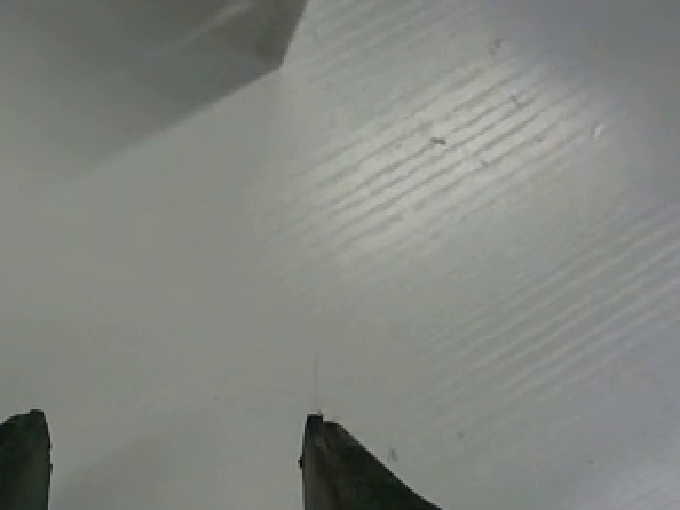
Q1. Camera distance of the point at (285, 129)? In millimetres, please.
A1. 264 millimetres

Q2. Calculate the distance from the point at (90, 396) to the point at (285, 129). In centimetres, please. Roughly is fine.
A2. 10 centimetres

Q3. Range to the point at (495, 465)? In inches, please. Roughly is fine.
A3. 11 inches

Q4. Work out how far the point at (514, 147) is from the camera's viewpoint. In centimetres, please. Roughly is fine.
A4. 27 centimetres

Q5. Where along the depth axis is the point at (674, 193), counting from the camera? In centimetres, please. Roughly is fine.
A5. 28 centimetres

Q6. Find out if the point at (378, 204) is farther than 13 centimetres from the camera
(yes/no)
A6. Yes

